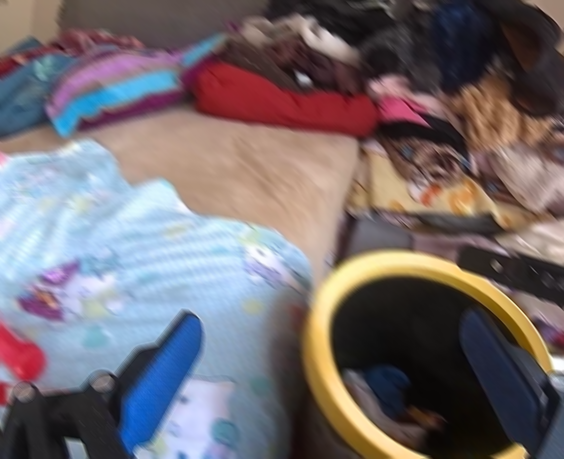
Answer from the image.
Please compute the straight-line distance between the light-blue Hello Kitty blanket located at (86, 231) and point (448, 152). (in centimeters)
81.8cm
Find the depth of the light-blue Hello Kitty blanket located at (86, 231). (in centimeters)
32.5cm
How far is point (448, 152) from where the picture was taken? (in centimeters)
74.4cm
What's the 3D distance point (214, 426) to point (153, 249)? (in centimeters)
19.4cm
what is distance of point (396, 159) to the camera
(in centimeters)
81.5cm
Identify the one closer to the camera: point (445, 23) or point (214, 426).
point (214, 426)
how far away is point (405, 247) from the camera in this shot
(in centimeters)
82.3cm
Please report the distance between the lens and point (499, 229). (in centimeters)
74.7cm
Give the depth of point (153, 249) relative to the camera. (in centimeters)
32.4cm
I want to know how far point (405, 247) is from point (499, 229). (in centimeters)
28.5cm
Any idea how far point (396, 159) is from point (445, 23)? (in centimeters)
42.9cm
